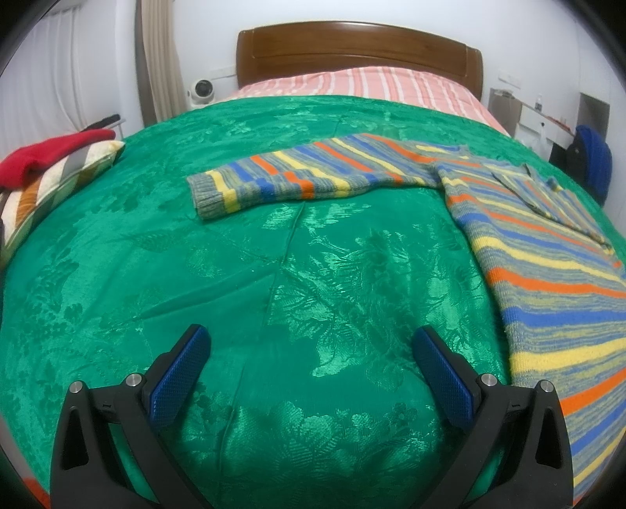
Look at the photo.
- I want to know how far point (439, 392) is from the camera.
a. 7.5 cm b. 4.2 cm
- a
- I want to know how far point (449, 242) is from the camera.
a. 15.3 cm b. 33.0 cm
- a
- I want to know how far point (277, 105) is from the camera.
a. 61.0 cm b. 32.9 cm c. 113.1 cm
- a
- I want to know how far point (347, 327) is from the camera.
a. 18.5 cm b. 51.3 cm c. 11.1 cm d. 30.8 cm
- c
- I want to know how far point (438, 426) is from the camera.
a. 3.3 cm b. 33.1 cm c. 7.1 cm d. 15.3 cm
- c
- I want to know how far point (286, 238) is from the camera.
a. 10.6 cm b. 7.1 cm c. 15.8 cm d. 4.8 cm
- c
